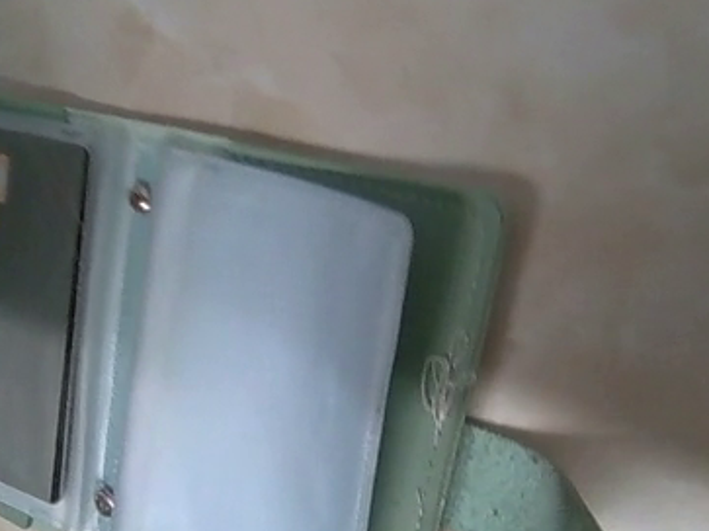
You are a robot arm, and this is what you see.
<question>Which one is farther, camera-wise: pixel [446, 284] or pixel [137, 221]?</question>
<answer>Pixel [137, 221].</answer>
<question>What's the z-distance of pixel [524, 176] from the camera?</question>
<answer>Somewhere near 0.133 m.</answer>
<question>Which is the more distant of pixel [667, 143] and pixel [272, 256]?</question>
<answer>It's pixel [272, 256].</answer>
